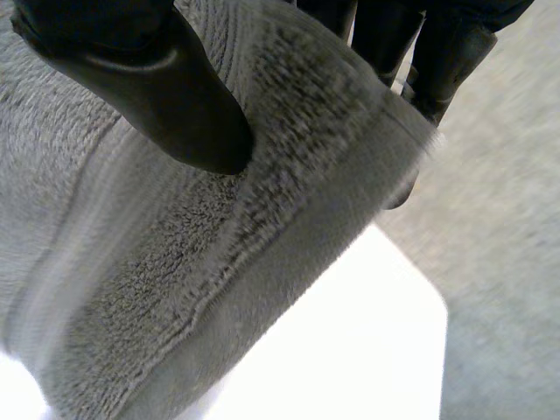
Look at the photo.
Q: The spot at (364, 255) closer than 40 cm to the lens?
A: No
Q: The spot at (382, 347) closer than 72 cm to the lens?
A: Yes
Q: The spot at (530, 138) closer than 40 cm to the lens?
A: No
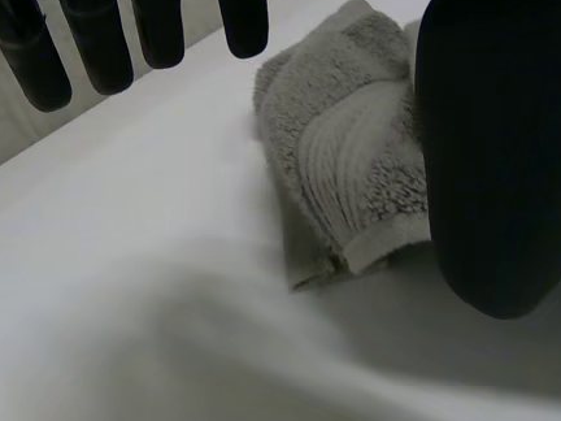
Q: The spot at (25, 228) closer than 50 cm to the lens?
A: Yes
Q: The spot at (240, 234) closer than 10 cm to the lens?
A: No
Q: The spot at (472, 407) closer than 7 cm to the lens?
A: No
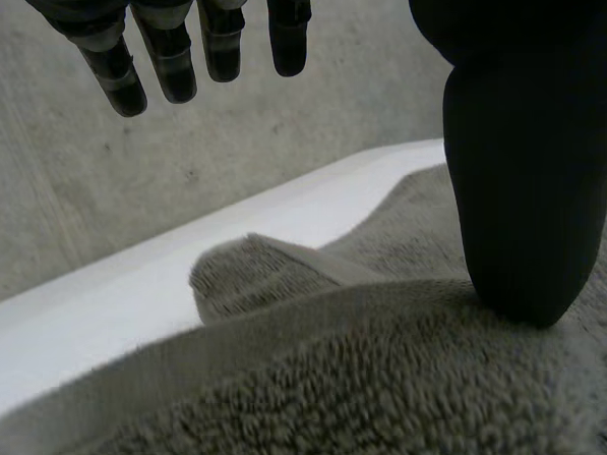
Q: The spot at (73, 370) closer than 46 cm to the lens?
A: Yes
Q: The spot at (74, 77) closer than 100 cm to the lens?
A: Yes
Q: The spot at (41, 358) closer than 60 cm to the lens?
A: Yes
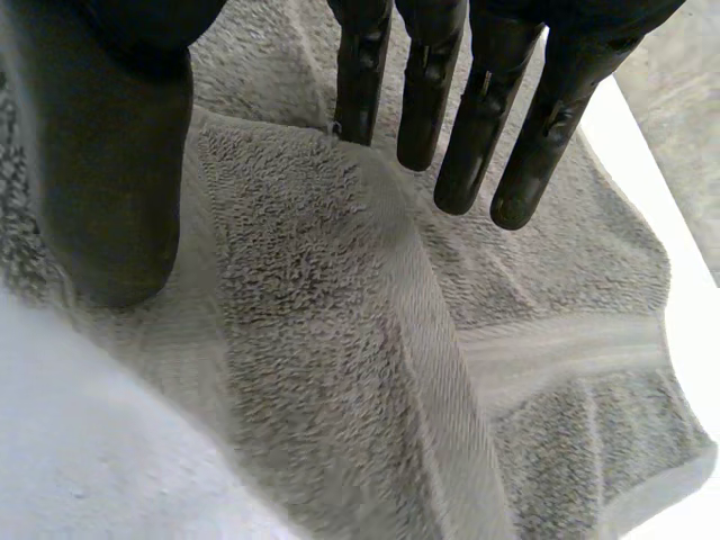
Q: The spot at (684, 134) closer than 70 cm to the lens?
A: Yes
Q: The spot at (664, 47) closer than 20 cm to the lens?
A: No
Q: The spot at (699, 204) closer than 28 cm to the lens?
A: No
